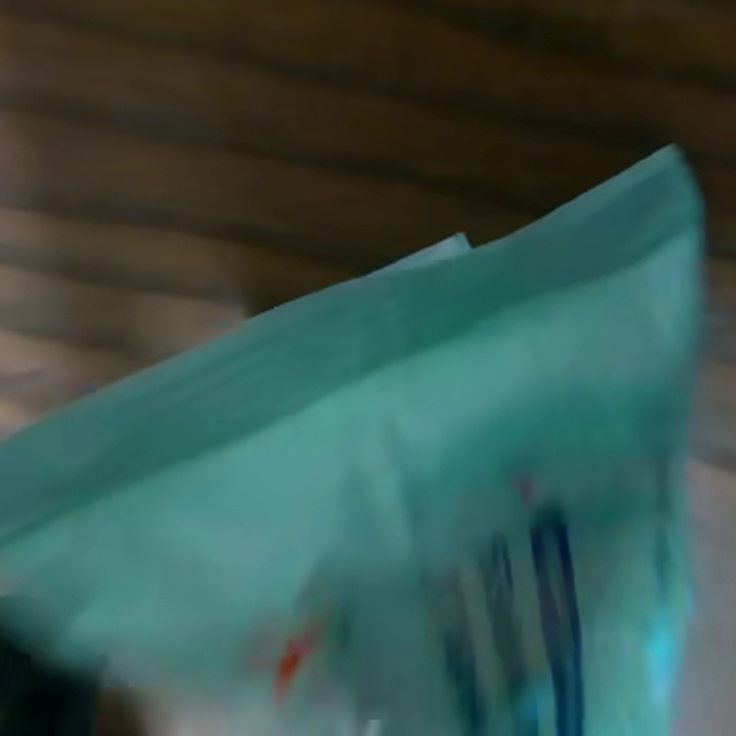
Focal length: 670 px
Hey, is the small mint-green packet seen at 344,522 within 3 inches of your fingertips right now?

yes

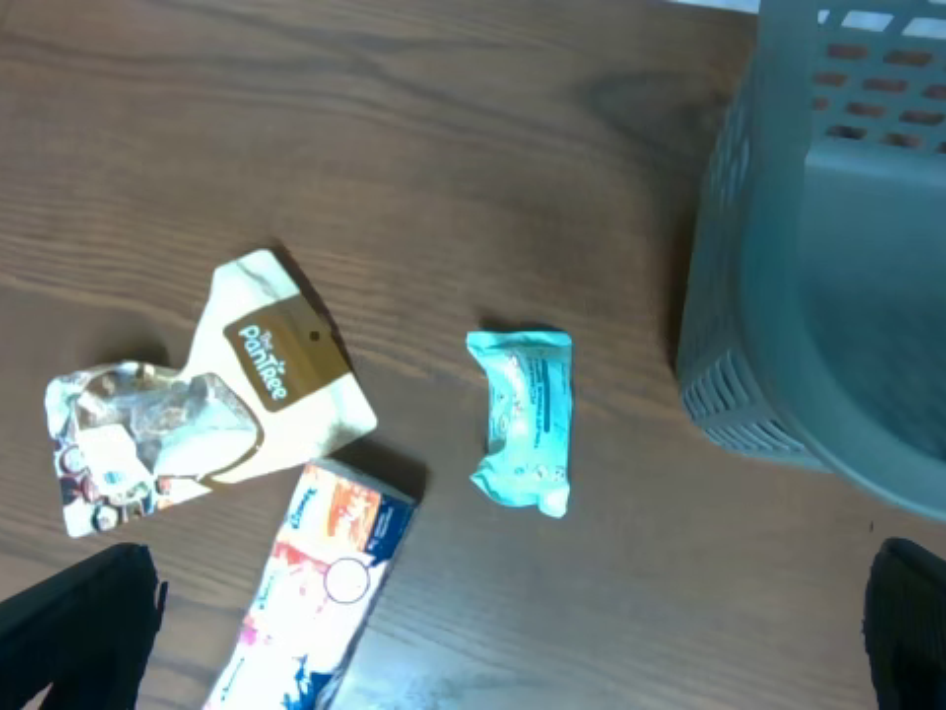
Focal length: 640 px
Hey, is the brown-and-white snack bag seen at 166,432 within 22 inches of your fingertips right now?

yes

